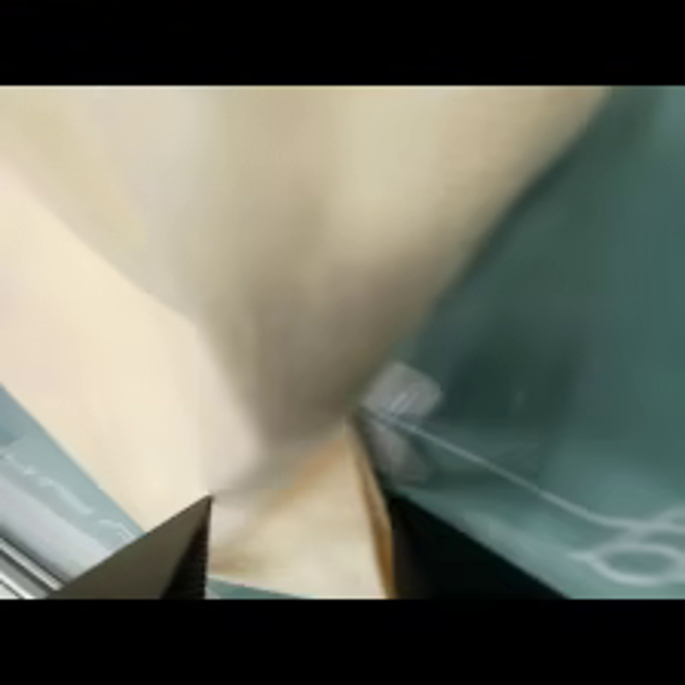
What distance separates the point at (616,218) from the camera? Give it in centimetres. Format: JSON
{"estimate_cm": 9.4}
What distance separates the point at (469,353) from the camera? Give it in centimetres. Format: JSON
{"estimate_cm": 11.7}
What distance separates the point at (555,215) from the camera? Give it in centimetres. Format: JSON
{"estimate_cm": 9.8}
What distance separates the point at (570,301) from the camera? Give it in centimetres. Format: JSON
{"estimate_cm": 10.4}
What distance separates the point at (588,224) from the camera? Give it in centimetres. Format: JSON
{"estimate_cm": 9.7}
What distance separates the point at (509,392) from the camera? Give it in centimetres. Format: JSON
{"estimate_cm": 11.8}
